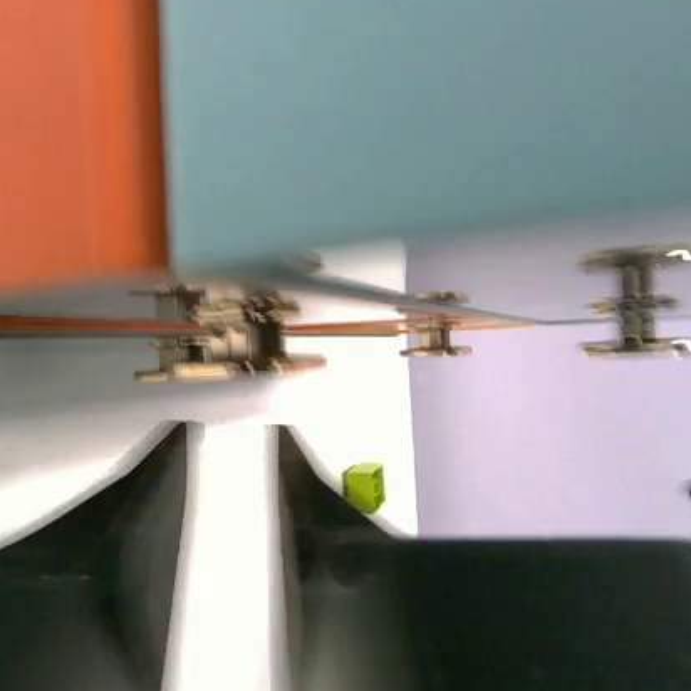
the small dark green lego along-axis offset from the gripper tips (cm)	16.7
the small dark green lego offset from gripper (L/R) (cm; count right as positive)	8.6
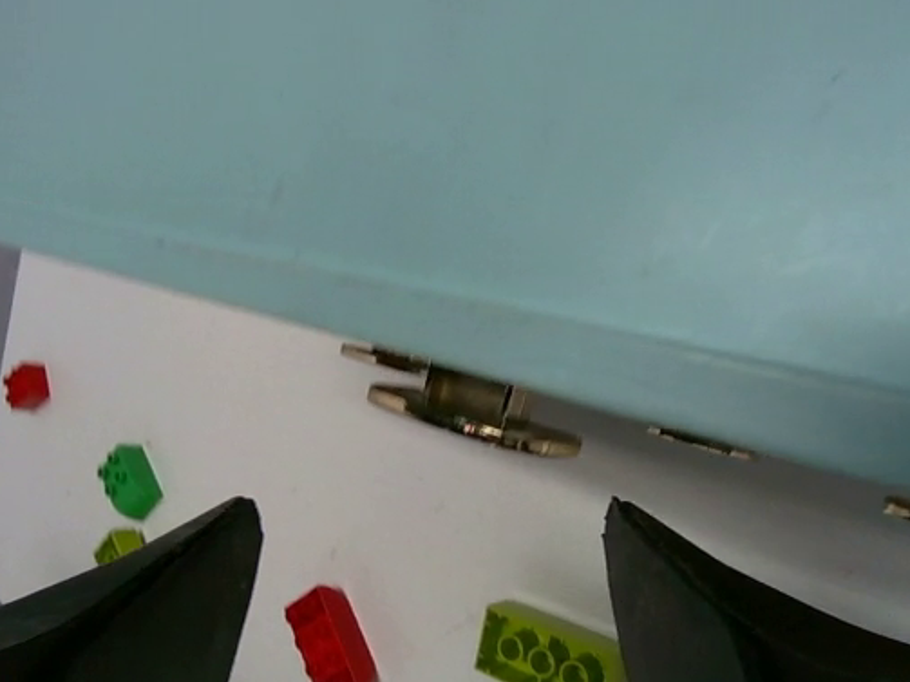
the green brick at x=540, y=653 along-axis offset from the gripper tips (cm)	4.5
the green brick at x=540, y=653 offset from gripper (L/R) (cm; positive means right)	4.1
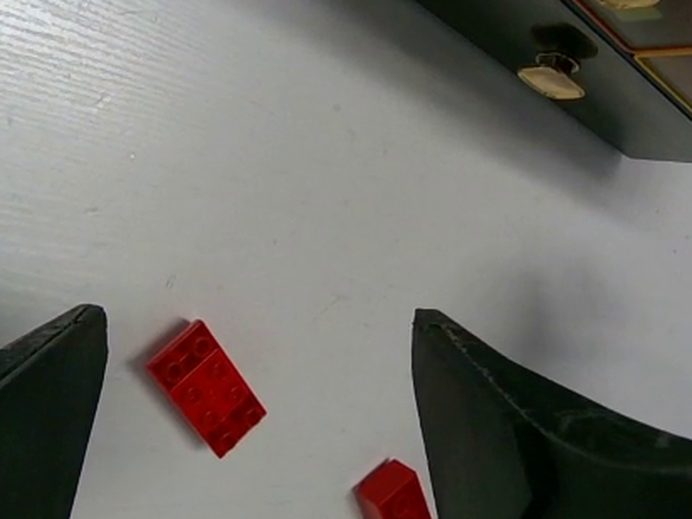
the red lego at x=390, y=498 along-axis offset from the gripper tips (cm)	4.7
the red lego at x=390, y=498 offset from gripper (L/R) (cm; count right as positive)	6.9
